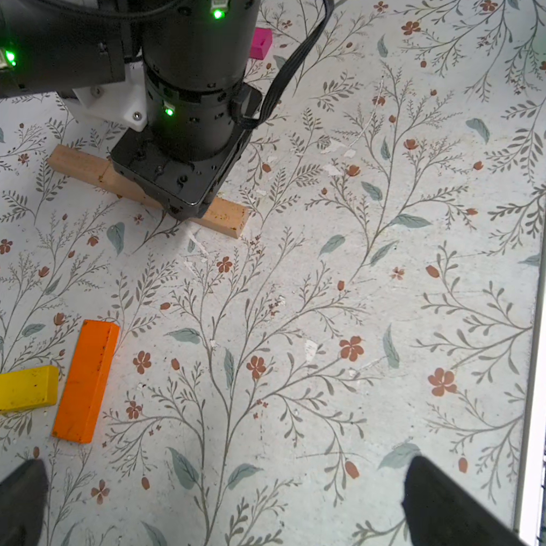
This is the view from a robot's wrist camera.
### If the arm was aimed at the tan plank at pixel (224, 219) but stopped at the yellow block at pixel (23, 389), on which side of its target did it miss, right or left?
left

### Sweeping upward from the bottom border of the picture, would the orange block at pixel (99, 335) be reached after the tan plank at pixel (224, 219)?
no

### When a scanner sweeps this picture from top to bottom, does it reach the yellow block at pixel (23, 389) earlier than the tan plank at pixel (224, 219)?
no

### A lid slides in horizontally and hides the tan plank at pixel (224, 219) only after hiding the orange block at pixel (99, 335). From which side of the image does it enter: right or left?
left

